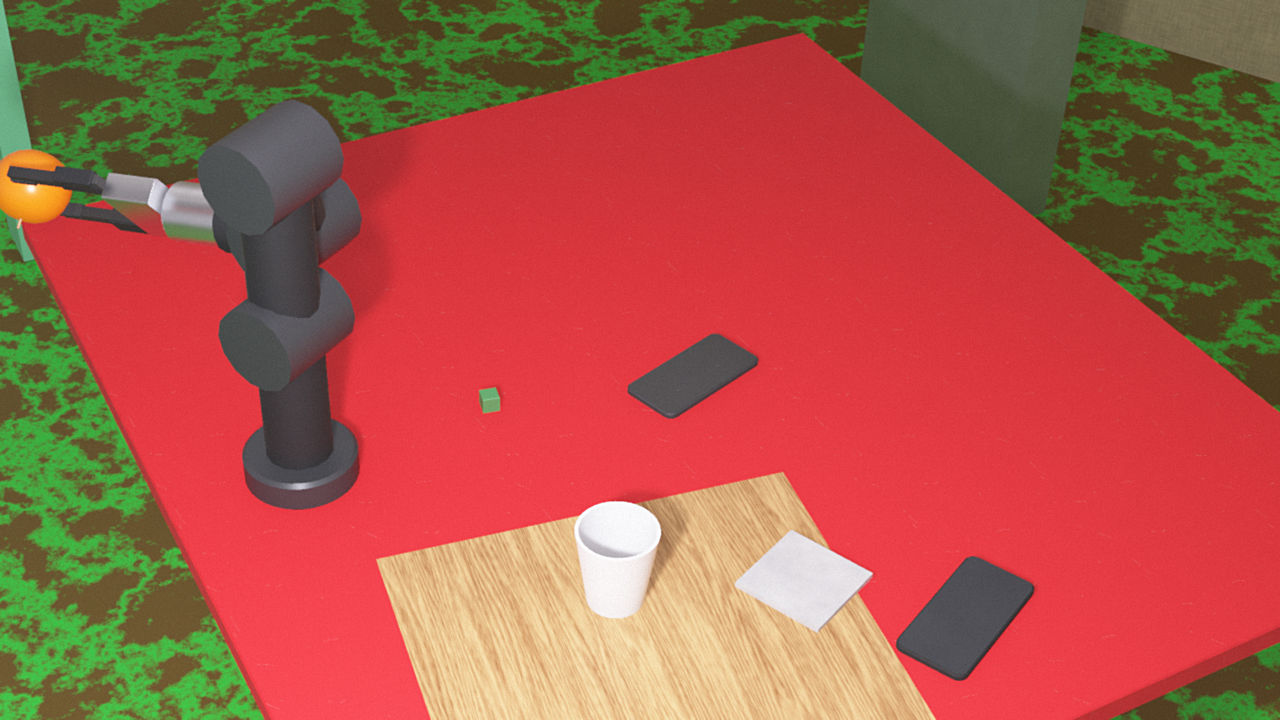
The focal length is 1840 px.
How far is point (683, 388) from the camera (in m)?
2.00
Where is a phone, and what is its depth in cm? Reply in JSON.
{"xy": [965, 618], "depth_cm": 173.7}
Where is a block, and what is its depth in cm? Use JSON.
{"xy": [489, 400], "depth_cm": 195.4}
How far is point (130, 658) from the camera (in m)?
2.50
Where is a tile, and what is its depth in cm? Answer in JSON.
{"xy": [804, 580], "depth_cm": 177.2}
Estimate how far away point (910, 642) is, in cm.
171.0
